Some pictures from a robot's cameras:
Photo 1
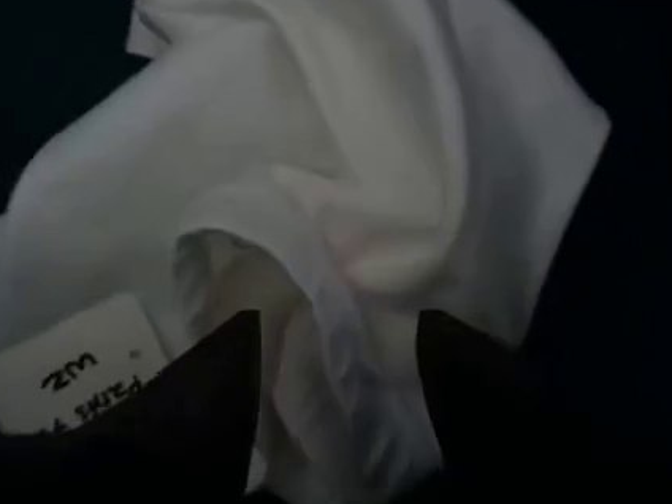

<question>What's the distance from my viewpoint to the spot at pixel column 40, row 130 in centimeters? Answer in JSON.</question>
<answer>{"value_cm": 17.4}</answer>
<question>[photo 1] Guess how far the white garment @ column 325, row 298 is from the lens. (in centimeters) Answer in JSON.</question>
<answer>{"value_cm": 12.3}</answer>
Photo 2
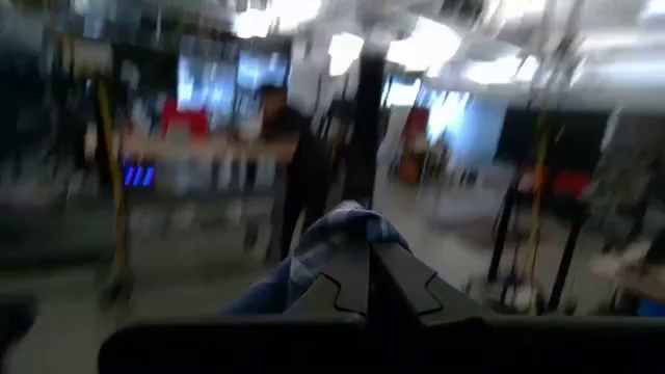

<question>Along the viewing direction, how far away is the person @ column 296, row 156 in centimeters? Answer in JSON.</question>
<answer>{"value_cm": 238.5}</answer>
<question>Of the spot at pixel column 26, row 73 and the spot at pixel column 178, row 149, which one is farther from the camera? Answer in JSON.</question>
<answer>{"value": "spot at pixel column 178, row 149"}</answer>
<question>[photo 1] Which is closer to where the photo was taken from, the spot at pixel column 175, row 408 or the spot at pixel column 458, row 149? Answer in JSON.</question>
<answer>{"value": "spot at pixel column 175, row 408"}</answer>
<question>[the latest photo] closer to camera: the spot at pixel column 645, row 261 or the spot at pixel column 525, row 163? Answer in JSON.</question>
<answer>{"value": "spot at pixel column 645, row 261"}</answer>
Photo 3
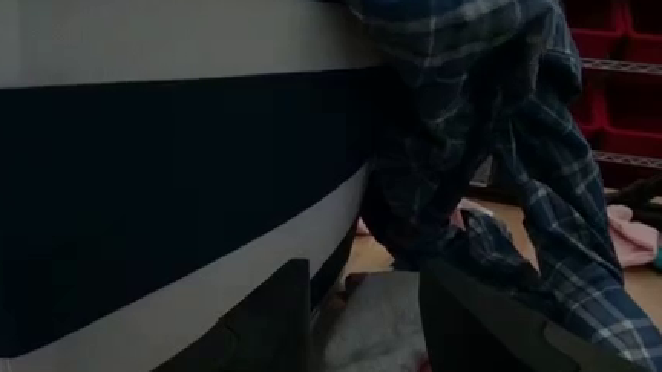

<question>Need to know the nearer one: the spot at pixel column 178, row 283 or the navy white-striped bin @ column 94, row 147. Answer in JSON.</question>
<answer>{"value": "navy white-striped bin @ column 94, row 147"}</answer>
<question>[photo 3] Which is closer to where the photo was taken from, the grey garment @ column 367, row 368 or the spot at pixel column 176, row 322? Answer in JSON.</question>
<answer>{"value": "spot at pixel column 176, row 322"}</answer>
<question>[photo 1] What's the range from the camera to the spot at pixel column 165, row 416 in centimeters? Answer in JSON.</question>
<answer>{"value_cm": 6.1}</answer>
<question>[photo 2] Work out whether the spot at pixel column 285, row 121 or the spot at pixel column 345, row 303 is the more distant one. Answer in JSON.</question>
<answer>{"value": "spot at pixel column 285, row 121"}</answer>
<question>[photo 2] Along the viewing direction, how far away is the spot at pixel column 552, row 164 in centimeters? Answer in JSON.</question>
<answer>{"value_cm": 203.1}</answer>
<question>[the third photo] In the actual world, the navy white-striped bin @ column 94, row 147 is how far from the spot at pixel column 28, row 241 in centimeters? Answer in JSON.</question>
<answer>{"value_cm": 2.4}</answer>
